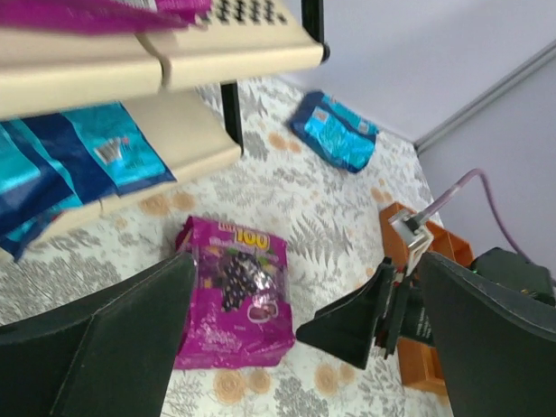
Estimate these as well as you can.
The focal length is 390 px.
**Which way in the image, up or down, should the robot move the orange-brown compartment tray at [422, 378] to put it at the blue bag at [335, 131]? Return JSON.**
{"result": "up"}

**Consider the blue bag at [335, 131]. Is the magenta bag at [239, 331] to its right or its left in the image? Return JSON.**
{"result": "left"}

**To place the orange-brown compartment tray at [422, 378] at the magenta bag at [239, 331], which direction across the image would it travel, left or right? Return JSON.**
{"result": "left"}

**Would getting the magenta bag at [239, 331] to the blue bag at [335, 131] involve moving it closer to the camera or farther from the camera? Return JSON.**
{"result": "farther"}

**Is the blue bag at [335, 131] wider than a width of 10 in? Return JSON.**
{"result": false}

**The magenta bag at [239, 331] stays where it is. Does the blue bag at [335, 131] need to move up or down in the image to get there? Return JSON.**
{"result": "down"}

